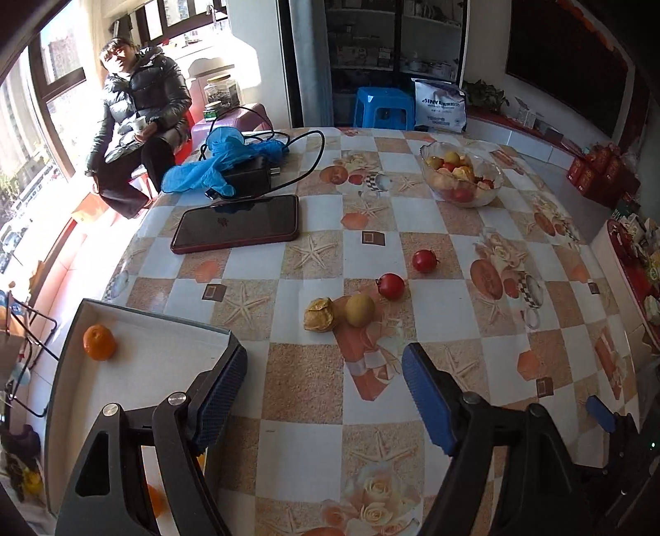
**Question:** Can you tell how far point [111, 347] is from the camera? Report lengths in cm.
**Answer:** ~18.3 cm

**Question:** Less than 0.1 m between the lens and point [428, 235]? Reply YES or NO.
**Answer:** NO

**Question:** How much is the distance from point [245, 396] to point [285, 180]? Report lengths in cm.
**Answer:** ~28.3 cm

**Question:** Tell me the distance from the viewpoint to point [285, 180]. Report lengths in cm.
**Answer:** ~33.8 cm

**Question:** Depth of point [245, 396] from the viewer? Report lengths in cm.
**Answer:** ~18.0 cm

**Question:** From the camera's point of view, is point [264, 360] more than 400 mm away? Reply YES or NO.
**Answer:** NO

